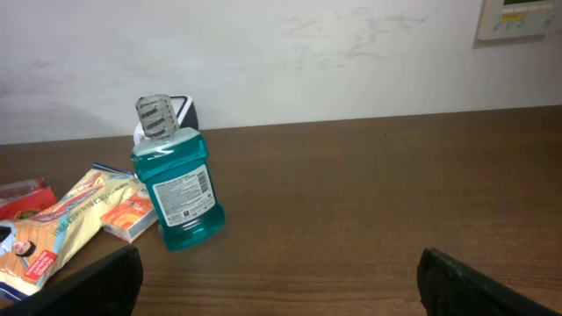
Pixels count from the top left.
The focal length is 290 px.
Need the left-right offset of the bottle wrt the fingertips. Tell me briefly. Around 4.3 inches left.
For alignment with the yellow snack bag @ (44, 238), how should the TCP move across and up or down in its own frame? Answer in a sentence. Shift 10.1 inches left and 5.4 inches down.
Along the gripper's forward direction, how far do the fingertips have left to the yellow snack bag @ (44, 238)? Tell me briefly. 6.7 inches or so.
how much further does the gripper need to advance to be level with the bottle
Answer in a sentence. The bottle is 7.1 inches ahead.
